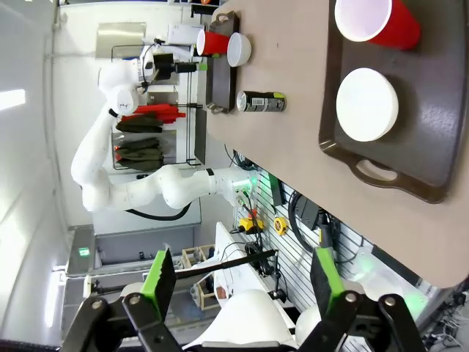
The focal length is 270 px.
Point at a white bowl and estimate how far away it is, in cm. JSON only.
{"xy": [239, 48], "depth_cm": 74.7}
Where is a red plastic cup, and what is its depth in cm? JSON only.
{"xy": [357, 16], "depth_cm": 30.5}
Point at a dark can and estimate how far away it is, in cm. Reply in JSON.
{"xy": [251, 102], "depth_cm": 60.7}
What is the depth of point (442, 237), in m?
0.302
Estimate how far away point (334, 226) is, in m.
0.715
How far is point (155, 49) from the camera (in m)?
0.739
